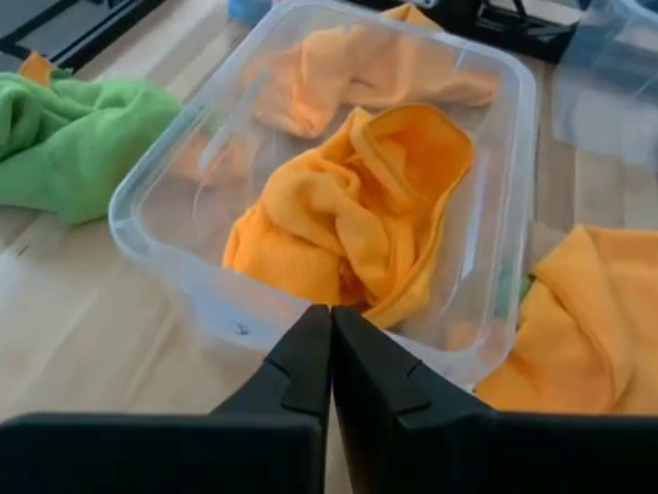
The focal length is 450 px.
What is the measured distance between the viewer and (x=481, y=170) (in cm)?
29.4

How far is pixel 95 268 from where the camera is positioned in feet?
1.11

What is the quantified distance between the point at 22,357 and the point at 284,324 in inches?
8.76

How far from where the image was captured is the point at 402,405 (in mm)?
61

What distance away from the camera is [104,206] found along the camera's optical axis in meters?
0.35

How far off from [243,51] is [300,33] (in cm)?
7.2

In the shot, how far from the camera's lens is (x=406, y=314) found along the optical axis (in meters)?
0.29

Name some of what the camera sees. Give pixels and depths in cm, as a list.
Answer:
- orange towel [366,206]: 31.6 cm

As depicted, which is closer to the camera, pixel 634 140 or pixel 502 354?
pixel 502 354

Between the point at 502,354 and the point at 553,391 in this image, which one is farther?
the point at 553,391

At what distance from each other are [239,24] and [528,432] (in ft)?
2.05

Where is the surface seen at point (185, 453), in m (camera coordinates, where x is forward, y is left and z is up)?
(0.033, 0.011, -0.016)

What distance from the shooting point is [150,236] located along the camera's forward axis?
0.644ft

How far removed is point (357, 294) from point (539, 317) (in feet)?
0.41

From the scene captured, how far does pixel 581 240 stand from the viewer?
1.226 ft

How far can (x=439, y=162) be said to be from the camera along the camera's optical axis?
34.3 centimetres

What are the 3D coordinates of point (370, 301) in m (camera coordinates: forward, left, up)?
(0.305, -0.028, -0.037)

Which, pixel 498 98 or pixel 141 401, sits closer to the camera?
pixel 141 401
